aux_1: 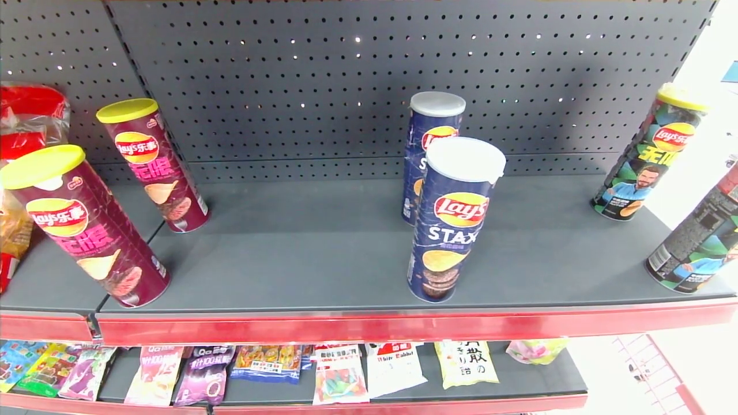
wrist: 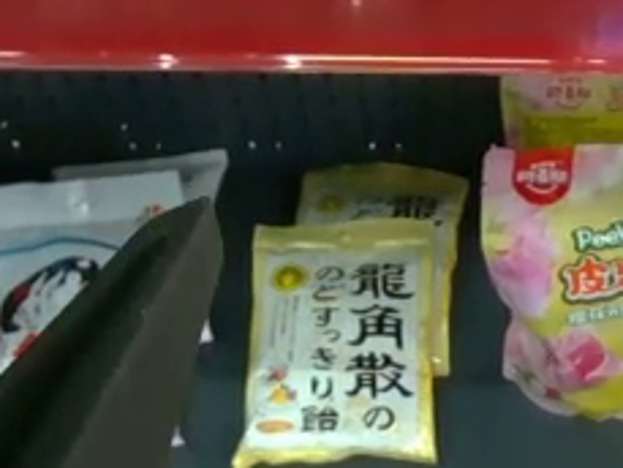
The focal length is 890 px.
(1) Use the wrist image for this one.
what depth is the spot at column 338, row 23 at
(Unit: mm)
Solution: About 255 mm
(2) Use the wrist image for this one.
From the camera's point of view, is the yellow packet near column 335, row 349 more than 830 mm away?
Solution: No
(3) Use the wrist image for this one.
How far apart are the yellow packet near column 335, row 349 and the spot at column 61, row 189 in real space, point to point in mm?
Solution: About 240 mm
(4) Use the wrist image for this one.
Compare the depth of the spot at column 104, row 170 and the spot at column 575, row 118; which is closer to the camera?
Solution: The spot at column 575, row 118
